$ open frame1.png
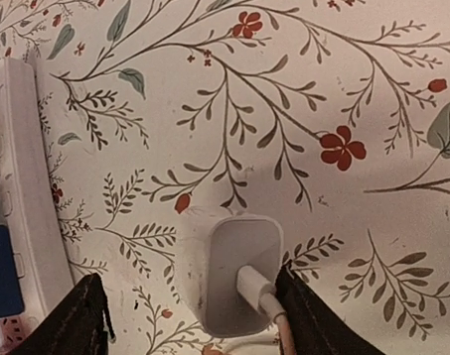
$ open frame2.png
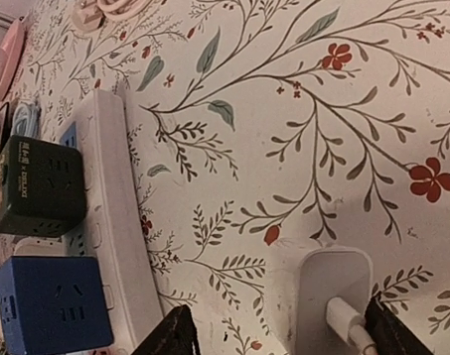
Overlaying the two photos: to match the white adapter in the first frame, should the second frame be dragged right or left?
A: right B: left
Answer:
B
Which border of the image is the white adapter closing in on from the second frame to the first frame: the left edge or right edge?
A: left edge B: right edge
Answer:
A
